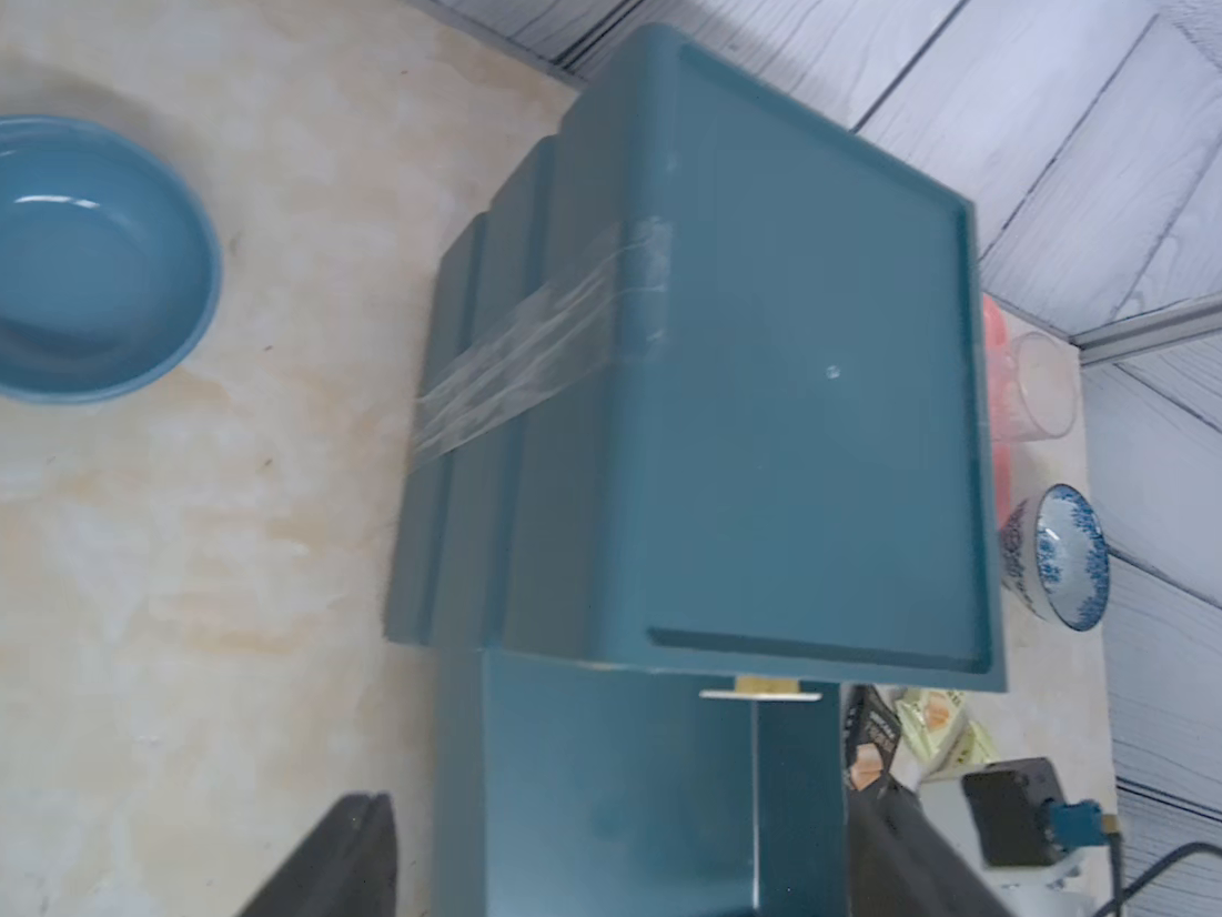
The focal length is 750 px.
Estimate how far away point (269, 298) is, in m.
0.39
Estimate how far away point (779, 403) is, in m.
0.26
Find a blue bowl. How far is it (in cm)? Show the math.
Position in the image: (46, 258)
Endpoints: (45, 114), (45, 403)
Span in the image = 403 - 114 = 289 px
True span ≈ 11.7 cm
Distance from the camera = focal length × true span / span in the image = 750 × 11.7 / 289 = 30.4 cm
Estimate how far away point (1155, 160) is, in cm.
63.4
